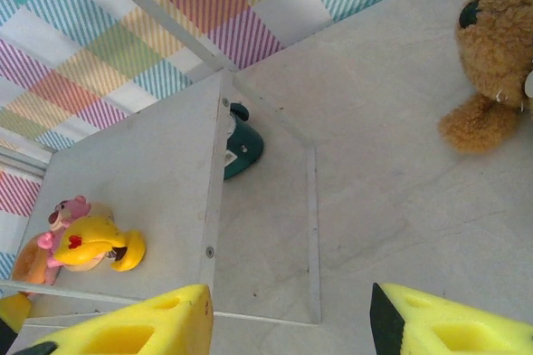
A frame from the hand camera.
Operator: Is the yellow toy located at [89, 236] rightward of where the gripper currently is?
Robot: No.
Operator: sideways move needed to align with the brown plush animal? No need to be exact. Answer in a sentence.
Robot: Measured left/right from the fingertips, the brown plush animal sits 15cm right.
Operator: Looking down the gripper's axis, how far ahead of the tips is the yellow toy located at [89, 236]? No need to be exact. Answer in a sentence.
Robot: Along where the gripper points, the separation between its tips and the yellow toy located at [89, 236] is 12cm.
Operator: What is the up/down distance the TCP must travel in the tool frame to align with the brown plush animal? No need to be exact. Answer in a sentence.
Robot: Aligning the fingers with the brown plush animal, as seen in the wrist camera, takes a vertical move of 5cm up.
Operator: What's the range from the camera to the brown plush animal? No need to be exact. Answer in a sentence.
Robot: Relative to the camera, the brown plush animal sits at a depth of 25cm.
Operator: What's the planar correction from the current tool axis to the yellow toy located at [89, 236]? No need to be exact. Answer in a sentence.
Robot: The sideways and vertical offset from the gripper's axis to the yellow toy located at [89, 236] is 13cm left and 7cm down.
